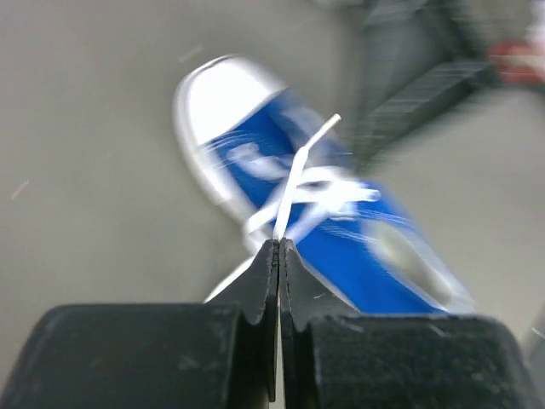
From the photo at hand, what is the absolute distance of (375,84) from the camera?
0.154 metres

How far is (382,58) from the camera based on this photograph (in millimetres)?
146

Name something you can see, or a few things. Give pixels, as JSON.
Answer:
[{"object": "thin white lace strand", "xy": [295, 183]}]

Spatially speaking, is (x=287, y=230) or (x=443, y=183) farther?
(x=443, y=183)

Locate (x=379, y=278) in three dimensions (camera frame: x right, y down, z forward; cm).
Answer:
(7.5, 5.4, 24.4)

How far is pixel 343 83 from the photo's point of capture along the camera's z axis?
320 millimetres

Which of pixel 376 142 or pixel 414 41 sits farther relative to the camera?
pixel 376 142

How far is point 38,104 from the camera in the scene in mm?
248

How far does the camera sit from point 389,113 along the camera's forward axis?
162mm

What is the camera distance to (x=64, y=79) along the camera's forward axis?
0.257 metres

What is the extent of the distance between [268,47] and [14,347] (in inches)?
11.98

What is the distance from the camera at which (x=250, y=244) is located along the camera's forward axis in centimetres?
26.3

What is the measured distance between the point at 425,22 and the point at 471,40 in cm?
2.0

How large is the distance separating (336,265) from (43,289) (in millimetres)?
205

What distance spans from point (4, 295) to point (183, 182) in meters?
0.139

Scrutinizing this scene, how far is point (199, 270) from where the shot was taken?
25.2cm

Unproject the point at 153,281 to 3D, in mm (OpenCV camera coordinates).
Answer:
(-90, 56, 243)

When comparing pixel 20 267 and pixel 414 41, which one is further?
pixel 20 267
